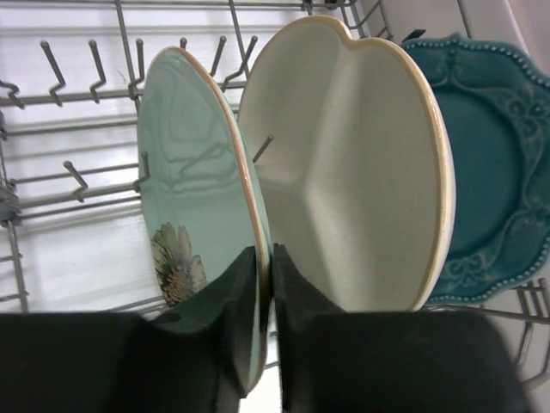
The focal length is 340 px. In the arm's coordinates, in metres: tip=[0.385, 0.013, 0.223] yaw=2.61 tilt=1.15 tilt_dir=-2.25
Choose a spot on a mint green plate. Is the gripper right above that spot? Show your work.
Mint green plate: pixel (201, 195)
Spot straight below the gripper: (264, 253)
Offset right in the picture ~ -0.025 m
Offset up in the picture ~ 0.037 m
Picture right, in the arm's axes = (cos(yaw), sin(yaw)) = (cos(2.61), sin(2.61)) = (-0.862, 0.507)
Picture up, in the arm's axes = (-sin(yaw), cos(yaw)) = (-0.507, -0.862)
Move = offset right * picture right + offset up * picture up = -0.025 * (-0.862, 0.507) + 0.037 * (-0.507, -0.862) = (0.003, -0.045) m
New position = tip + move = (0.385, 0.013) + (0.003, -0.045) = (0.388, -0.032) m
Distance to move = sqrt(0.003**2 + (-0.045)**2) = 0.045 m
Lined up (within 0.02 m)? 0.045 >= 0.02, so no
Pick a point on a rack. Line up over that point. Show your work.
Rack: pixel (20, 206)
Spot straight below the gripper: (264, 253)
Offset right in the picture ~ -0.162 m
Offset up in the picture ~ 0.054 m
Picture right, in the arm's axes = (cos(yaw), sin(yaw)) = (cos(2.61), sin(2.61)) = (-0.862, 0.507)
Picture up, in the arm's axes = (-sin(yaw), cos(yaw)) = (-0.507, -0.862)
Move = offset right * picture right + offset up * picture up = -0.162 * (-0.862, 0.507) + 0.054 * (-0.507, -0.862) = (0.112, -0.129) m
New position = tip + move = (0.385, 0.013) + (0.112, -0.129) = (0.497, -0.116) m
Distance to move = sqrt(0.112**2 + (-0.129)**2) = 0.171 m
Lined up to begin with (within 0.02 m)? 0.171 >= 0.02, so no
